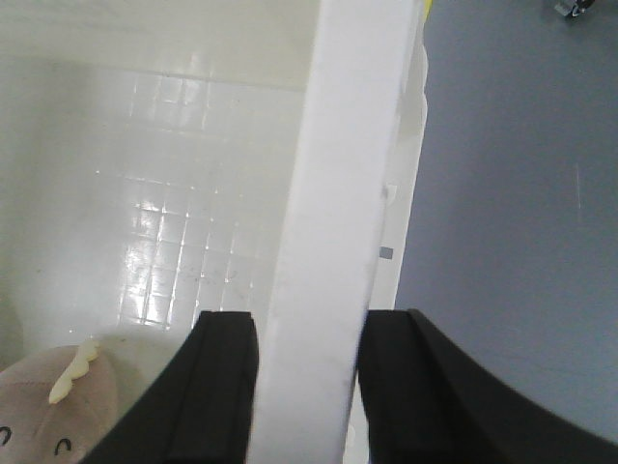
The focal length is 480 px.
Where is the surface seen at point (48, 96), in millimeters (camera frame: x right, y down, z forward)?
(-363, -168, 674)

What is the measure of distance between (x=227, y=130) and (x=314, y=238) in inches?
18.72

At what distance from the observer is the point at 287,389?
89 millimetres

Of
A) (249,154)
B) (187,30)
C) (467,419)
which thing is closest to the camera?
(467,419)

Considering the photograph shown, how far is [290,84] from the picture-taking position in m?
0.491

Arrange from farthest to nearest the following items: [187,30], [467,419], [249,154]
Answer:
1. [249,154]
2. [187,30]
3. [467,419]

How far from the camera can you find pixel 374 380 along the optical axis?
0.306 ft

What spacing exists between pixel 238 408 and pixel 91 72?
678 mm

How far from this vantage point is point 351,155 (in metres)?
0.094

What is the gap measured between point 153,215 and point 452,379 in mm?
540

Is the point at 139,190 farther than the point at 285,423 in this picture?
Yes

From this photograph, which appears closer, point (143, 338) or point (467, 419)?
point (467, 419)

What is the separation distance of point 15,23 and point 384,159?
15.24 inches

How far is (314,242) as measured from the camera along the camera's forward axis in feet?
0.307

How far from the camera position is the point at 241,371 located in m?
0.089

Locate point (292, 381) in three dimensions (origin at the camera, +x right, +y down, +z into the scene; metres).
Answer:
(-0.003, 0.031, 0.090)

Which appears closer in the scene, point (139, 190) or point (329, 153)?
point (329, 153)

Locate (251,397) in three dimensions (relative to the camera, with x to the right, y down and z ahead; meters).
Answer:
(-0.011, 0.035, 0.094)

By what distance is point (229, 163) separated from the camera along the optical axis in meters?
0.542

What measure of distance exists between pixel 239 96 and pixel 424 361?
1.650ft

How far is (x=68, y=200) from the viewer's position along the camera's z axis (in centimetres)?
65.4

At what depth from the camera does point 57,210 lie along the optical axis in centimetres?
67.1

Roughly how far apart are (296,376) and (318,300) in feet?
0.048
